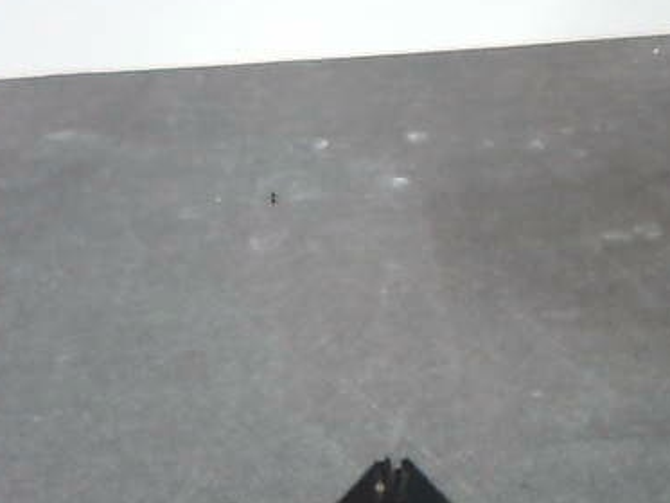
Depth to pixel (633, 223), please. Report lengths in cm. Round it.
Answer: About 43 cm.
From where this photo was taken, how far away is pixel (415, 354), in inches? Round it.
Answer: About 13 in.
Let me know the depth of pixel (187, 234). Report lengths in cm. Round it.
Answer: About 45 cm.
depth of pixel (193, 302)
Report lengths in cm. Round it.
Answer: About 39 cm.
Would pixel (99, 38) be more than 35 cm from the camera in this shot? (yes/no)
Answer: Yes.
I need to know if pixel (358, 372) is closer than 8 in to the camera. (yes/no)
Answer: No.
